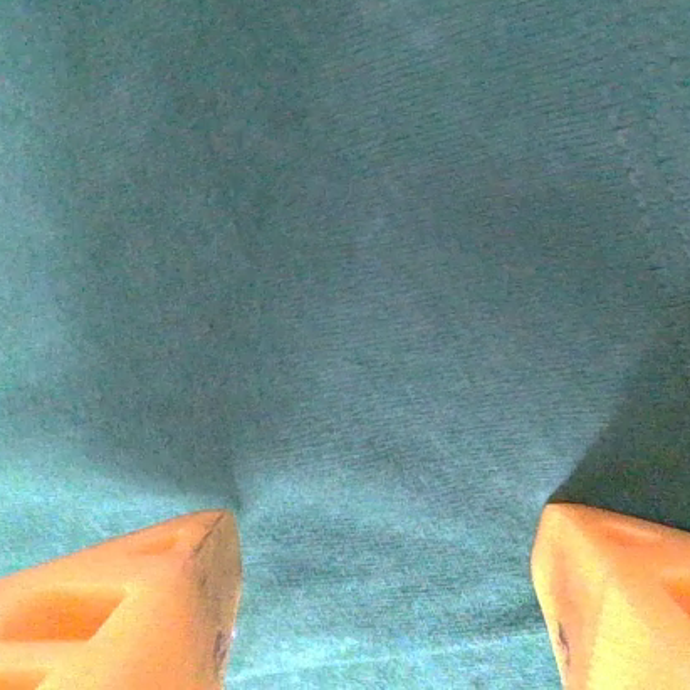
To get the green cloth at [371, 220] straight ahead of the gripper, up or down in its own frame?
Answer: up
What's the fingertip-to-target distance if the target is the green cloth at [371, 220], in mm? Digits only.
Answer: 46
